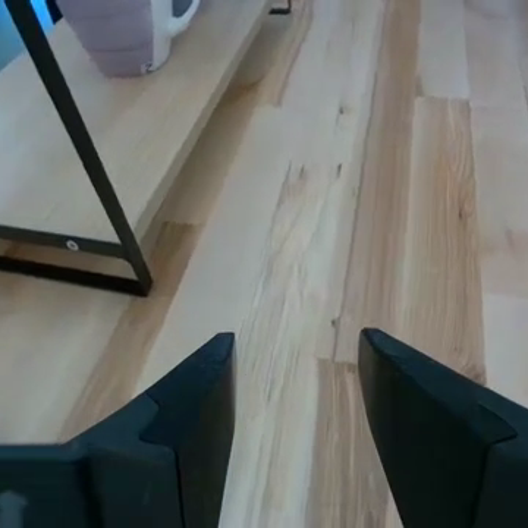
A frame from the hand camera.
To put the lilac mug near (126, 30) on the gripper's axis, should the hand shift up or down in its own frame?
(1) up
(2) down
(1) up
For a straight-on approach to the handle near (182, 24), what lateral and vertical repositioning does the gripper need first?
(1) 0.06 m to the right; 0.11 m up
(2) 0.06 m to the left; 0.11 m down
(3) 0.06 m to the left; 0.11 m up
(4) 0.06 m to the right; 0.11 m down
(3) 0.06 m to the left; 0.11 m up
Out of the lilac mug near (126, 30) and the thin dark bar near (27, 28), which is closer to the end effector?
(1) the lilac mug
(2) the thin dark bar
(2) the thin dark bar
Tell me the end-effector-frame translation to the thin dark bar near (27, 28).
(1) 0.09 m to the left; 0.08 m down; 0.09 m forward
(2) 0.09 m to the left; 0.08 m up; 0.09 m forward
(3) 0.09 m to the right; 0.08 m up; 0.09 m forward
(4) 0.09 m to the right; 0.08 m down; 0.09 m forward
(2) 0.09 m to the left; 0.08 m up; 0.09 m forward
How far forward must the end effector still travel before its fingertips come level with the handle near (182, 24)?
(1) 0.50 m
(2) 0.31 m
(2) 0.31 m
